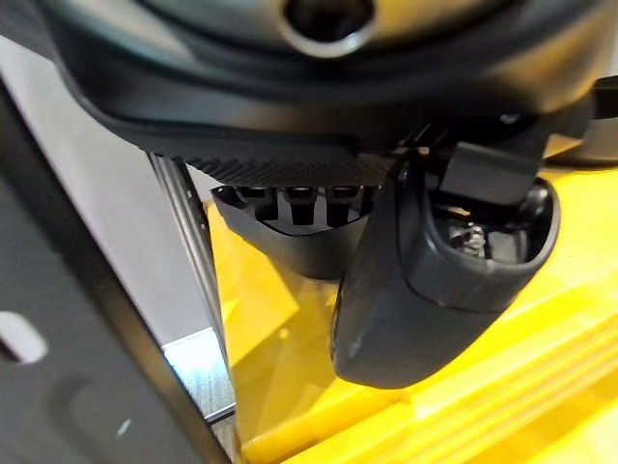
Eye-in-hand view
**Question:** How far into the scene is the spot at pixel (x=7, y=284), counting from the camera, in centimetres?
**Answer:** around 6.4 centimetres

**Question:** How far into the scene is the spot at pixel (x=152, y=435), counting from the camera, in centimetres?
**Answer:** around 9.4 centimetres

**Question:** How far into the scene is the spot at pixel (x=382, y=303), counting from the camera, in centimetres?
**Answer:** around 7.5 centimetres

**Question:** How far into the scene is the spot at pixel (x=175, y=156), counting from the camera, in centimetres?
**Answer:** around 6.4 centimetres

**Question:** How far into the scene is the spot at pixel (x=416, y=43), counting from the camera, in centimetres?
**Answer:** around 4.6 centimetres

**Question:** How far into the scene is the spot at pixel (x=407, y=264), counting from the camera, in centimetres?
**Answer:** around 6.5 centimetres

